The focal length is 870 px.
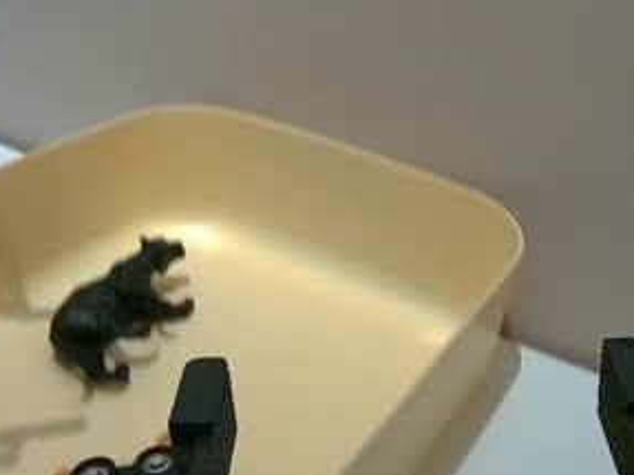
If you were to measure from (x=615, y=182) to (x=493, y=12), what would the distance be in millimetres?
103

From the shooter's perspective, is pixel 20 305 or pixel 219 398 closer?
pixel 219 398

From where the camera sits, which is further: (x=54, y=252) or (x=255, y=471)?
(x=54, y=252)

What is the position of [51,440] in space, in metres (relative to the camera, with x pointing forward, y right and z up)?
(0.401, -0.116, -0.089)

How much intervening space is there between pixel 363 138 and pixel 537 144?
0.334 feet

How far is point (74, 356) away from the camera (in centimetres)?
43.0

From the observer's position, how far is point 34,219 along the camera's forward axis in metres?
0.472

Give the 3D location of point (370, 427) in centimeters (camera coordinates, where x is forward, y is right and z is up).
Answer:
(42.1, 2.6, -9.1)

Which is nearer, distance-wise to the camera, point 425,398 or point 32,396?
point 425,398

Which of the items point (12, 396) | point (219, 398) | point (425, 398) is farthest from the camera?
point (12, 396)

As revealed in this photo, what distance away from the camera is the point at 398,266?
1.592ft

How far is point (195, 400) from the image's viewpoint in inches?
6.61

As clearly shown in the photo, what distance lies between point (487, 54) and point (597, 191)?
0.290 feet

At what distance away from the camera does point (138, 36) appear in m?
0.534

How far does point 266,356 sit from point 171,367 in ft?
0.157

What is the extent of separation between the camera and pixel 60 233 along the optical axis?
19.33 inches

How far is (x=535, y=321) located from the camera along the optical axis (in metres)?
0.479

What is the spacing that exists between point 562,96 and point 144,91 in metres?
0.268

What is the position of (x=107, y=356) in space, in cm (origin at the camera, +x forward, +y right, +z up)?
(44.3, -10.2, -5.8)

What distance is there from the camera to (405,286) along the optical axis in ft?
1.596

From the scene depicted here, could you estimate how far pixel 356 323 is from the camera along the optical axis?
48.1 cm

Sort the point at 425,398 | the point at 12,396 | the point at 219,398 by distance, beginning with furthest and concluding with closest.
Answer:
the point at 12,396 → the point at 425,398 → the point at 219,398

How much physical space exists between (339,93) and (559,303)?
0.167 meters
